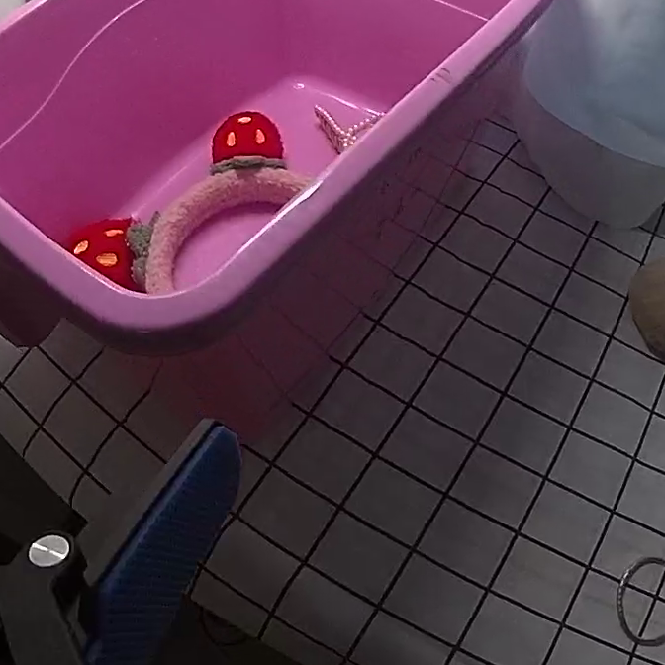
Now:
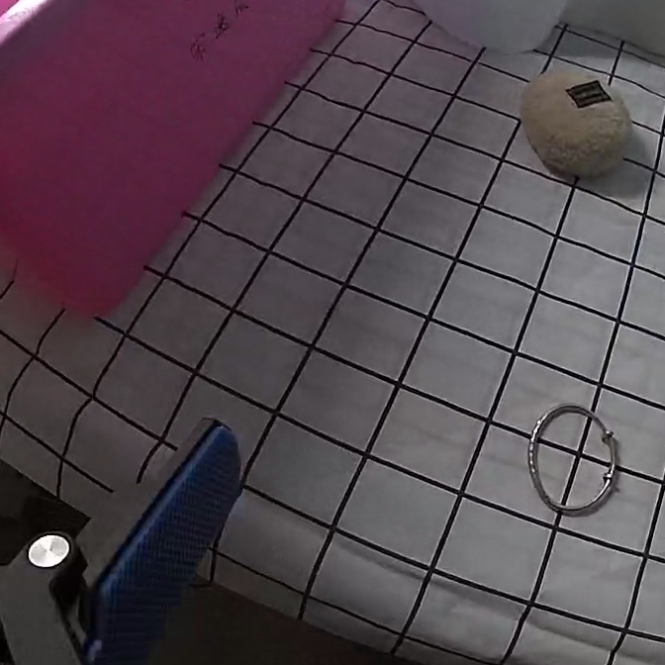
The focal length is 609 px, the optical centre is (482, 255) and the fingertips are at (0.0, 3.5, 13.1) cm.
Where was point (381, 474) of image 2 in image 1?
[499, 606]
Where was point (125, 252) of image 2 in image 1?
[268, 384]
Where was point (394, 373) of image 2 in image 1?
[514, 523]
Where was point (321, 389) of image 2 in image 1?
[452, 532]
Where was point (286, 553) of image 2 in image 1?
out of view
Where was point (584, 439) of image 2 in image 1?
[661, 585]
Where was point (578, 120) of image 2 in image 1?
out of view
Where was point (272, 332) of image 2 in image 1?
[411, 478]
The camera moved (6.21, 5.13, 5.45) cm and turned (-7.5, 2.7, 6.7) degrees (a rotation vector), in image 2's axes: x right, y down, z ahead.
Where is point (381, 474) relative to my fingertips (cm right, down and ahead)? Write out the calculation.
In image 1: (499, 606)
Lens distortion: too large to triangulate
Estimated depth ≈ 26.7 cm
Right of the camera ≈ -4.7 cm
Down from the camera ≈ 10.2 cm
From the fingertips = (right, down, depth) - fingertips = (-4.7, 10.2, 26.7) - (0.0, 3.5, 13.1) = (-4.7, 6.7, 13.6) cm
Between the fingers? no
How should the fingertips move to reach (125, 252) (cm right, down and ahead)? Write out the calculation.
In image 1: (268, 384)
Lens distortion: too large to triangulate
Estimated depth ≈ 27.2 cm
Right of the camera ≈ -18.2 cm
Down from the camera ≈ -0.1 cm
From the fingertips = (right, down, depth) - fingertips = (-18.2, -0.1, 27.2) - (0.0, 3.5, 13.1) = (-18.2, -3.6, 14.1) cm
Between the fingers? no
